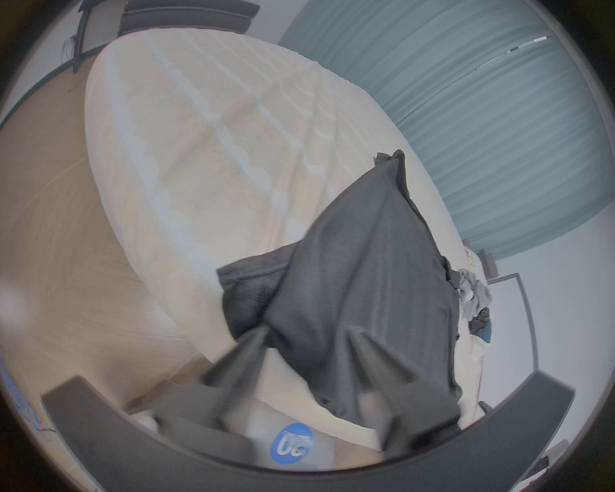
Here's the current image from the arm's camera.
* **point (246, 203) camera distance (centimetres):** 11.8
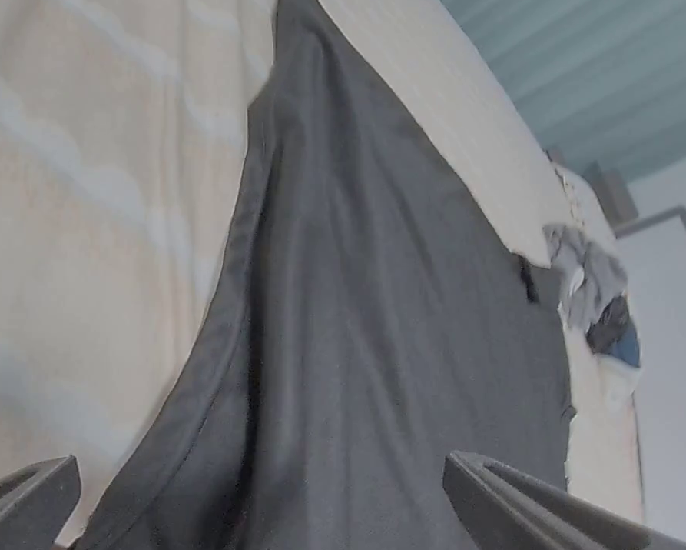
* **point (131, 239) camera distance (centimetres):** 12.9
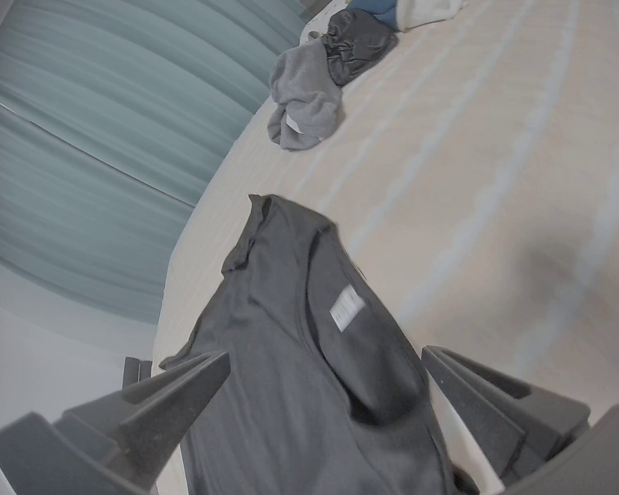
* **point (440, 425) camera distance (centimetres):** 8.7
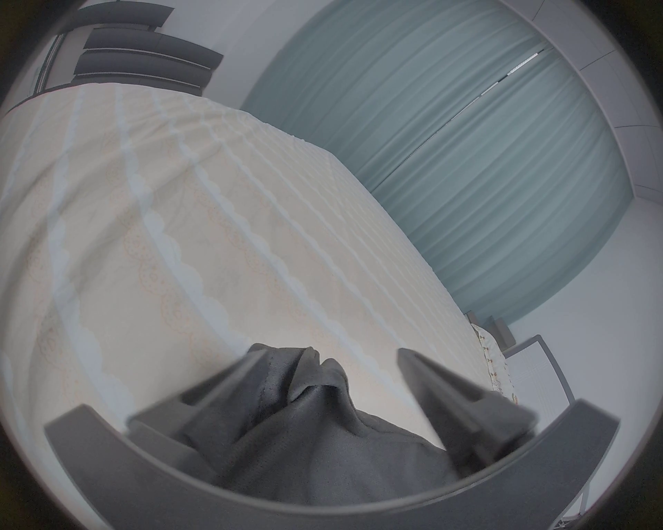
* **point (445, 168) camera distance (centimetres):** 98.3
